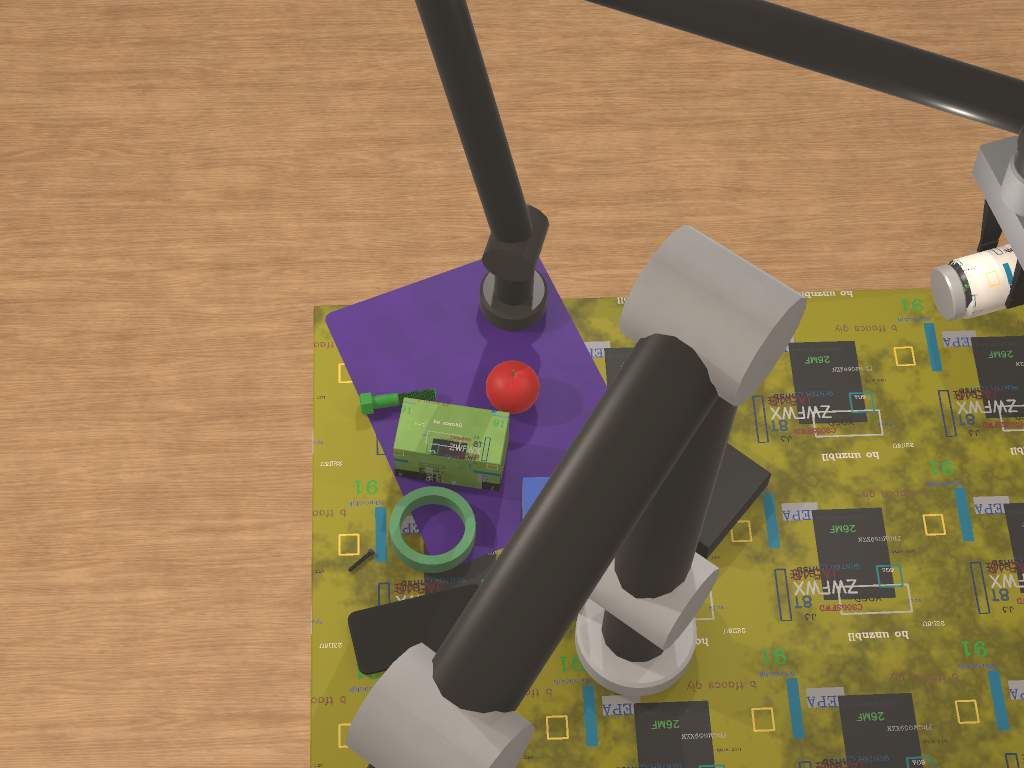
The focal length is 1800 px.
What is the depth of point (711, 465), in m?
1.591
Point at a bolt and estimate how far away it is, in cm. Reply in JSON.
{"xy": [392, 399], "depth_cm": 214.9}
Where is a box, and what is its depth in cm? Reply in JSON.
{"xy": [451, 444], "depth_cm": 206.3}
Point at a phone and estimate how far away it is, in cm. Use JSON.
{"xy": [405, 626], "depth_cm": 202.2}
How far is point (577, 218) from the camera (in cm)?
337.2
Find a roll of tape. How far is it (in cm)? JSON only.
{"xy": [426, 499], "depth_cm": 209.2}
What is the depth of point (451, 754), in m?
1.378
